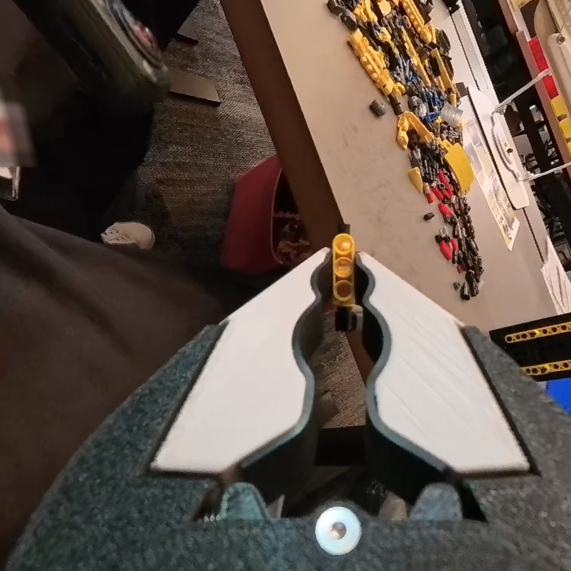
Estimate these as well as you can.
<question>depth from camera for the surface at column 221, row 370
I need it in metres. Leave out the unit.</question>
<answer>0.086</answer>
<question>How far away from the viewer does the surface at column 427, row 420 sit, in metres? Leave out the unit.</question>
<answer>0.068</answer>
<question>What distance separates the surface at column 333, row 149 from the camera, in metres? Leave out the unit.</question>
<answer>0.259</answer>
<question>Checking: how far is the surface at column 354, row 264 from my camera right now, in metres? Leave out the unit.</question>
<answer>0.133</answer>
<question>is the surface at column 77, row 267 more distant from the lens than the surface at column 559, row 192
(Y/N)</question>
<answer>N</answer>
<question>how far away is the surface at column 472, row 483 from the camera in this shot
I need it in metres. Leave out the unit.</question>
<answer>0.057</answer>
